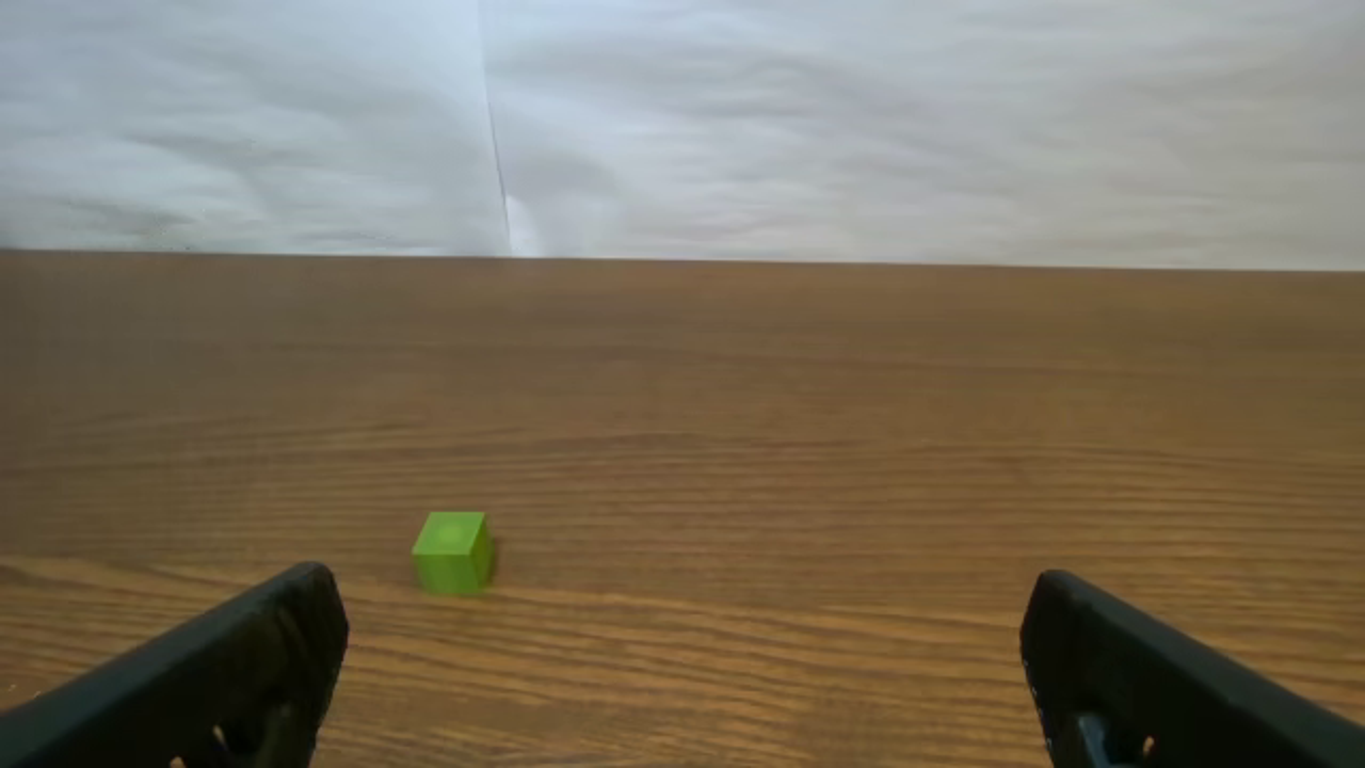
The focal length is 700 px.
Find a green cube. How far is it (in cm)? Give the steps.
Pixel: (453, 551)
Opposite edges: (412, 552), (491, 552)
Apparent size = 491 - 412 = 79 px
True size: about 3.4 cm
Depth = focal length * true size / apparent size = 700 * 3.4 / 79 = 30.1 cm
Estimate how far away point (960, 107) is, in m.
0.550
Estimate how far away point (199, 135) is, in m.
0.632
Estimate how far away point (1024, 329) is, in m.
0.510
